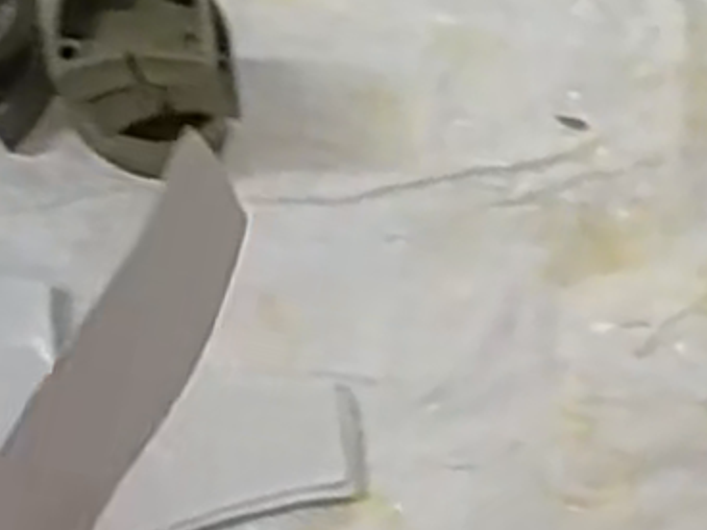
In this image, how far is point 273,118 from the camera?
464 millimetres

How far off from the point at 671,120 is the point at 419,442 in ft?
0.430

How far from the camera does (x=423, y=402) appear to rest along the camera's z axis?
428 mm

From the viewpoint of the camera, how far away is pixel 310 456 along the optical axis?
1.366 feet

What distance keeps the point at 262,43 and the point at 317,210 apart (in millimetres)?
65

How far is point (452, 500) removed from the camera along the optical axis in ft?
1.356

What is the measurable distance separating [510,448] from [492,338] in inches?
1.40

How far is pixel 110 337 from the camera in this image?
0.795 ft

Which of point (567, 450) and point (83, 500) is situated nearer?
point (83, 500)

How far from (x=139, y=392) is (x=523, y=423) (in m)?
0.193

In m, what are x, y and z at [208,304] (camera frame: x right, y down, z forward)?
(-0.029, 0.008, 0.276)

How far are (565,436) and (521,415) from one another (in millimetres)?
14

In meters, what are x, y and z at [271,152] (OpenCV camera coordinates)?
(-0.027, -0.036, 0.456)

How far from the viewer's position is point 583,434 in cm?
42.4

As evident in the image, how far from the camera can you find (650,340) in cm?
43.3

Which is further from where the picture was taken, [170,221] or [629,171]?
[629,171]

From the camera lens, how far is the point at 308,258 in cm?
44.4

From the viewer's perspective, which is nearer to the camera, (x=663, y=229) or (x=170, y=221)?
(x=170, y=221)

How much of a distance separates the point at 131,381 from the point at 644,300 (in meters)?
0.226

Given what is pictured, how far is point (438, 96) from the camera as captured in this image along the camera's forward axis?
18.45 inches

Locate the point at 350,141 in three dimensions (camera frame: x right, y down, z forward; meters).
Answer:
(-0.001, -0.040, 0.461)
